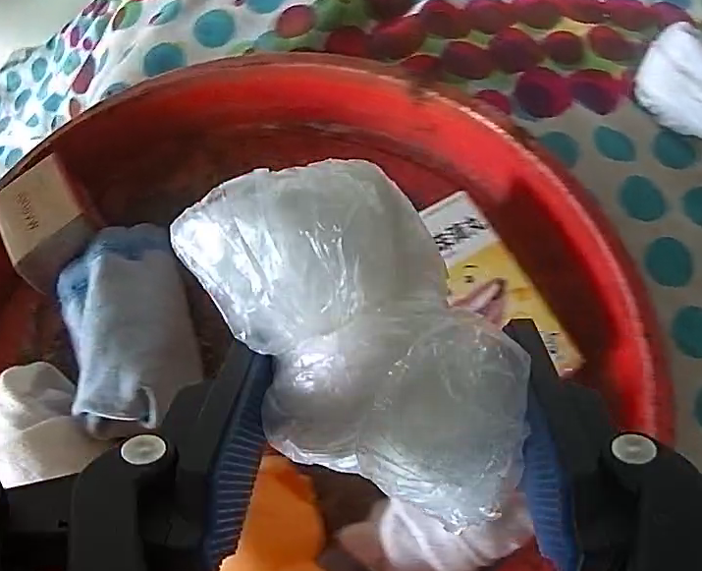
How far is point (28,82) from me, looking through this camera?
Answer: Around 0.505 m
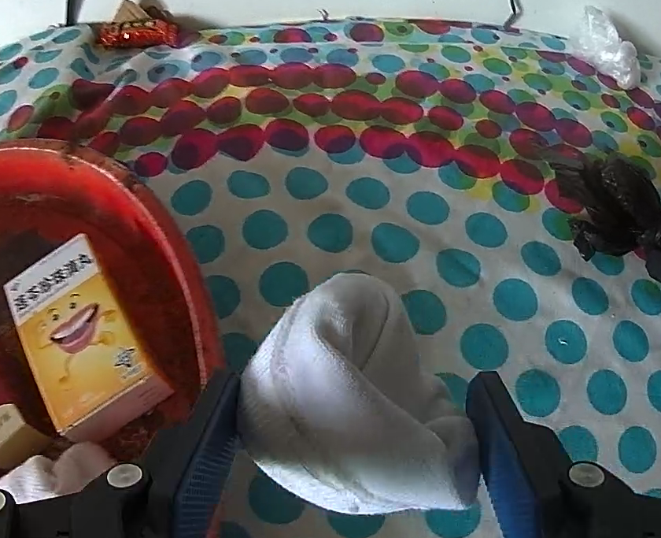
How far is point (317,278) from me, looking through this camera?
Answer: Around 0.242 m
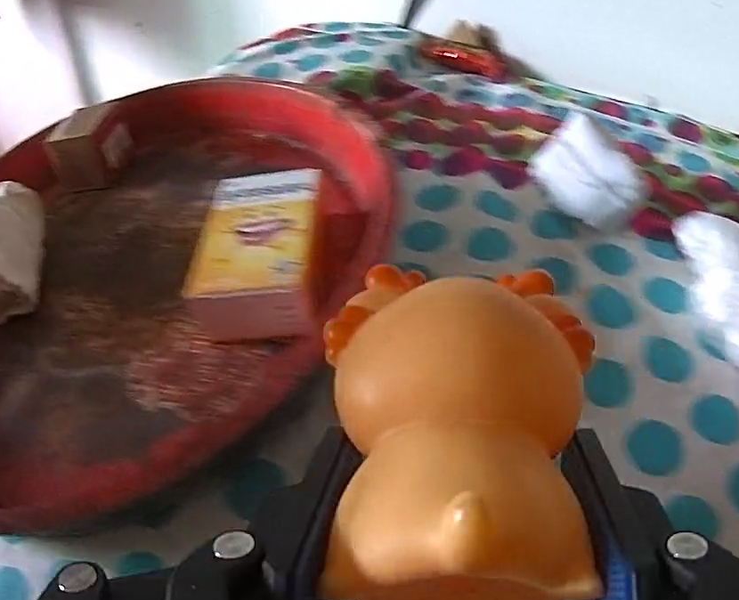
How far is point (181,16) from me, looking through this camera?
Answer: Around 0.611 m
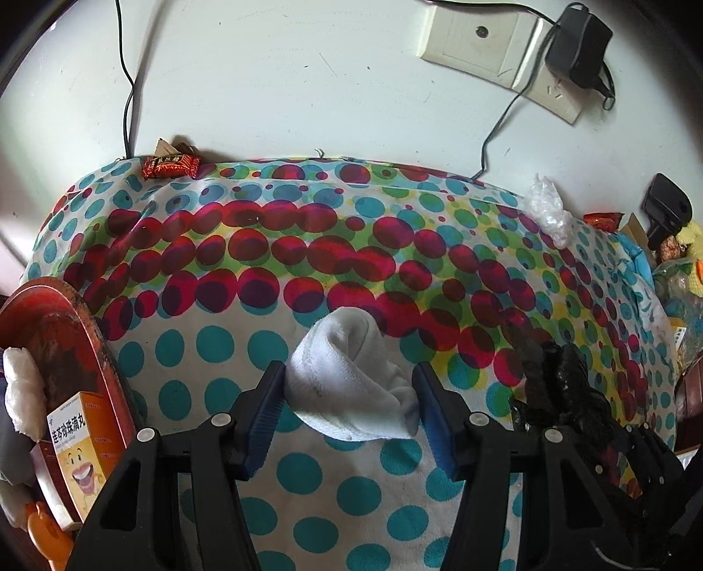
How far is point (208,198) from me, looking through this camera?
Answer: Around 0.200 m
